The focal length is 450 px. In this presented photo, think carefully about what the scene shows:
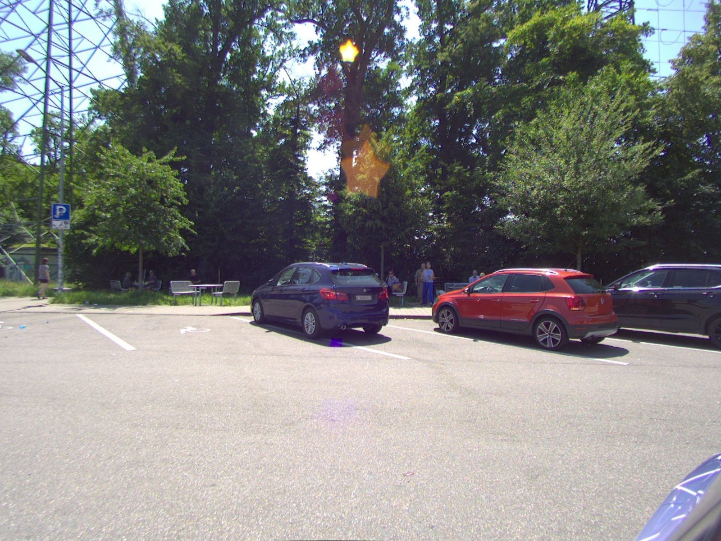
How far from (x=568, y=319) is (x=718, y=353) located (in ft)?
8.66

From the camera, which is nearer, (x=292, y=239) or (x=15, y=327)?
(x=15, y=327)

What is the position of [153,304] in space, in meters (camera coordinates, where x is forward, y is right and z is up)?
(15.60, -7.43, -1.19)

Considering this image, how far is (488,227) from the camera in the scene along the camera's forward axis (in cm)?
2688

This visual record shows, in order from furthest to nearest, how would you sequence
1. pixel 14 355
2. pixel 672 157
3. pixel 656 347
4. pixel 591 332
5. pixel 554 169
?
pixel 672 157 → pixel 554 169 → pixel 656 347 → pixel 591 332 → pixel 14 355

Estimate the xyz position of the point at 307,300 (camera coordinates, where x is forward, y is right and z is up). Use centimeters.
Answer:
(925, -111, -60)

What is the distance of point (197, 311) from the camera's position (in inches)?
540

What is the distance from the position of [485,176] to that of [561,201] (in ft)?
20.3

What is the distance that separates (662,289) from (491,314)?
3.59 m

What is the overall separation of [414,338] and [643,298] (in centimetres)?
504

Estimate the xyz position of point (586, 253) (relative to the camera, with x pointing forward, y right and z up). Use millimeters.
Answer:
(22733, 11022, 819)

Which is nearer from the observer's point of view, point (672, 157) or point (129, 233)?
point (129, 233)

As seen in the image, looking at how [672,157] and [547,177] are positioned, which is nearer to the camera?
[547,177]

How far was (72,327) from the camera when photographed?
33.5ft

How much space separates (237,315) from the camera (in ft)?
42.5

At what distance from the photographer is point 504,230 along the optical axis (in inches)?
795

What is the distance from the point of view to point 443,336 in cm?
976

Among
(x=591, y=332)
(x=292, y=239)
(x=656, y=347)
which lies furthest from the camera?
(x=292, y=239)

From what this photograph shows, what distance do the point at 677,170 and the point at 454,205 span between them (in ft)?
33.4

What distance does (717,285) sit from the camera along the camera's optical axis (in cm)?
916

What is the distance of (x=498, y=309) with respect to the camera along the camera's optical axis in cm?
945

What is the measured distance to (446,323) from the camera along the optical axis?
34.7 ft

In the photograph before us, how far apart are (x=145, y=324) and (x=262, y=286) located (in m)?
3.01
